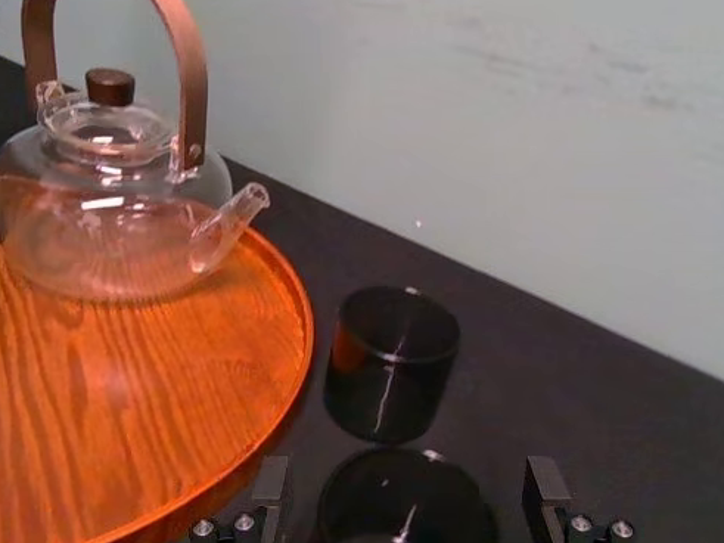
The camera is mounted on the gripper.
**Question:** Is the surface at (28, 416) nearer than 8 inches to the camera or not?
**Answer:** No

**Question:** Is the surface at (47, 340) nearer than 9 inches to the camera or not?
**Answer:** No

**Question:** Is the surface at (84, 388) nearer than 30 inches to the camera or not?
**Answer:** Yes

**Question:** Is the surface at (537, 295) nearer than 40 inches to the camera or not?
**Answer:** Yes

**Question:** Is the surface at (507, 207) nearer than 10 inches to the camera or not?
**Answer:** No

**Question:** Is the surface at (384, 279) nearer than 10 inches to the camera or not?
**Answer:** No

